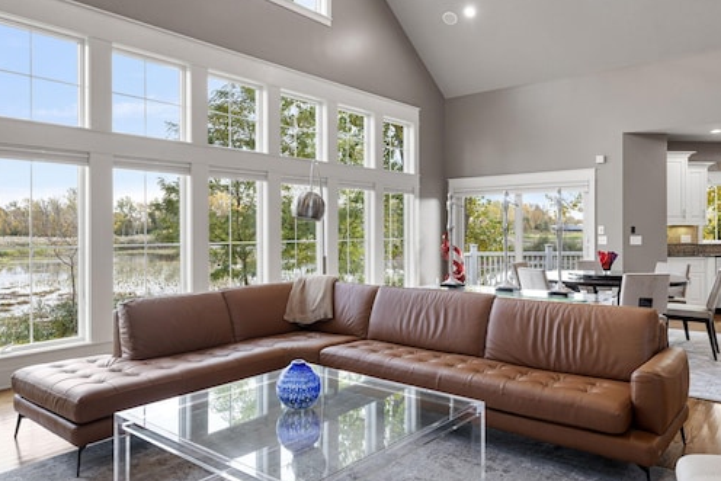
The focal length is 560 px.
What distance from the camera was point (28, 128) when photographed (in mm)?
4456

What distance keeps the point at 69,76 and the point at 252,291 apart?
2.45 metres

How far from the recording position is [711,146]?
340 inches

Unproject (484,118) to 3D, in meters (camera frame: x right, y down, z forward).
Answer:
(1.95, -1.92, 8.86)

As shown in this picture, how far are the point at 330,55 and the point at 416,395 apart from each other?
5.46 metres

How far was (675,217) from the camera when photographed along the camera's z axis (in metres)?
8.65

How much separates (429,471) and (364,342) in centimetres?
143

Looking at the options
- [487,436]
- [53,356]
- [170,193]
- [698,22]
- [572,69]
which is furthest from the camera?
[572,69]

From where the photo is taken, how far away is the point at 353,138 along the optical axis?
25.7ft

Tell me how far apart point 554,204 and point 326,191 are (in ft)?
11.4

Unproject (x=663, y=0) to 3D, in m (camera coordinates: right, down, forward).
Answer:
(3.50, -2.77, 6.49)

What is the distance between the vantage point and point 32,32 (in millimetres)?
4593

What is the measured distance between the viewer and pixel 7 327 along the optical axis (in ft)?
14.8

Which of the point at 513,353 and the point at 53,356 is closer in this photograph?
the point at 513,353

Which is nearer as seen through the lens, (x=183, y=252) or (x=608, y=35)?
(x=183, y=252)

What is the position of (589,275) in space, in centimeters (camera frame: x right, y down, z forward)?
(221, 33, 547)

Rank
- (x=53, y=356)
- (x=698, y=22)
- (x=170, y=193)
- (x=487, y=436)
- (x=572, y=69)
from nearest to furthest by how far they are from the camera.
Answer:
(x=487, y=436)
(x=53, y=356)
(x=170, y=193)
(x=698, y=22)
(x=572, y=69)

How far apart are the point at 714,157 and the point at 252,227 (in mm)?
7183

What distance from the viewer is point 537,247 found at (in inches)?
340

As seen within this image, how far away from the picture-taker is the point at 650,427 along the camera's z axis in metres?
2.69

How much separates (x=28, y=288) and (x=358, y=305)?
2708 mm

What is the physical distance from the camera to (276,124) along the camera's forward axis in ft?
21.4

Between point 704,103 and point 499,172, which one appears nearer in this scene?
point 704,103
